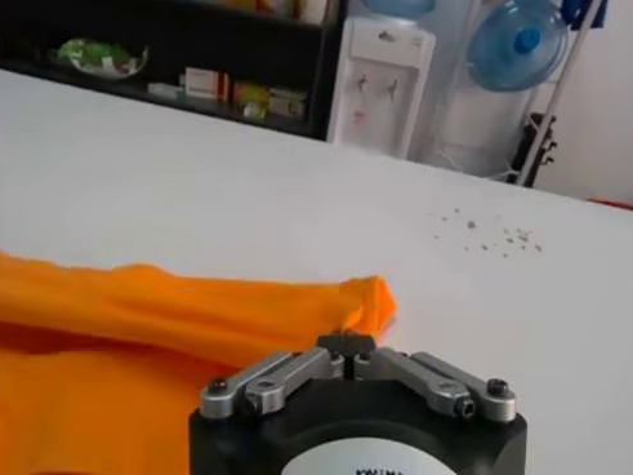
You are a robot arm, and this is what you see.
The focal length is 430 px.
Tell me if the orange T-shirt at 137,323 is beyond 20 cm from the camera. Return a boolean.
true

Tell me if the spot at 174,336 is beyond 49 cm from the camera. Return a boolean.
false

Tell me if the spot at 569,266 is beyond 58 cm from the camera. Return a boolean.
false

